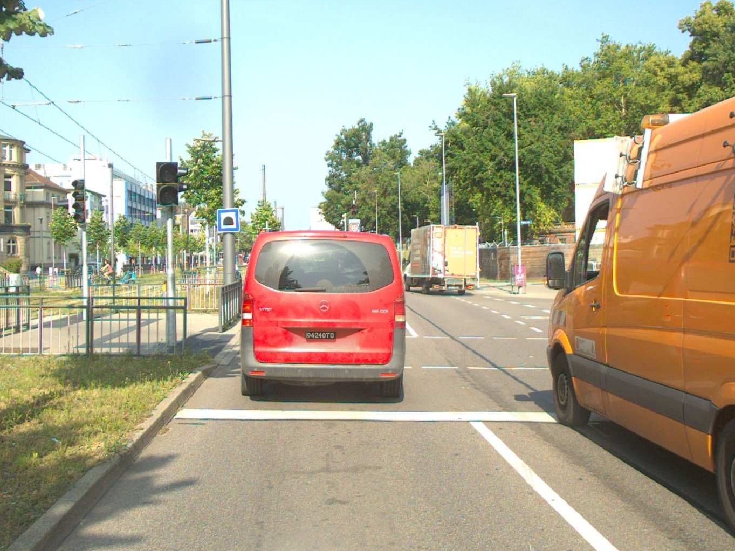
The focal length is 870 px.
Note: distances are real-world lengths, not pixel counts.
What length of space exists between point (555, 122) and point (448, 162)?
9.39m

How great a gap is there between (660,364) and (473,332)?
13.0 metres

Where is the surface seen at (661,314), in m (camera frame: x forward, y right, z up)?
(6.28, 2.08, -0.26)

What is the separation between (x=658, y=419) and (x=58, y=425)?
190 inches

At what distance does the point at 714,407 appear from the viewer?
550cm

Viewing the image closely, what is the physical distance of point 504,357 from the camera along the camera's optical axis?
14479mm

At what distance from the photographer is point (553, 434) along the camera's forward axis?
26.3ft

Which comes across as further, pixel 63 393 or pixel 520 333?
pixel 520 333

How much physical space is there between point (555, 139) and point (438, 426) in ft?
215

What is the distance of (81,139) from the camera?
22.0 meters

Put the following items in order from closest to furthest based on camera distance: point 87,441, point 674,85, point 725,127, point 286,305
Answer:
1. point 725,127
2. point 87,441
3. point 286,305
4. point 674,85

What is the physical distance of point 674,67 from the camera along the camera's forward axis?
78.9 m

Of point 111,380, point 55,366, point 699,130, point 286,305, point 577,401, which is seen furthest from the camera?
point 55,366

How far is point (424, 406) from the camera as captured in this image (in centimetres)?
944

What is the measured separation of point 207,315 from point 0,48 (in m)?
17.9

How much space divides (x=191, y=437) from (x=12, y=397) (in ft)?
8.62

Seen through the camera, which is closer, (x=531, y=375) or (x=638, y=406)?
(x=638, y=406)

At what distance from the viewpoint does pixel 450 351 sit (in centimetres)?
1536

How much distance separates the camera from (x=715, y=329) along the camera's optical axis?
5478 mm

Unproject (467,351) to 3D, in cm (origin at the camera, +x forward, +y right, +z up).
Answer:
(1541, 175, -128)

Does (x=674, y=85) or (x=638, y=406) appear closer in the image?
(x=638, y=406)

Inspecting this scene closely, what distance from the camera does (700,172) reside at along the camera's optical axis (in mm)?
5903

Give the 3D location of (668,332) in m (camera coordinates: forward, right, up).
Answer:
(6.20, 2.10, -0.38)
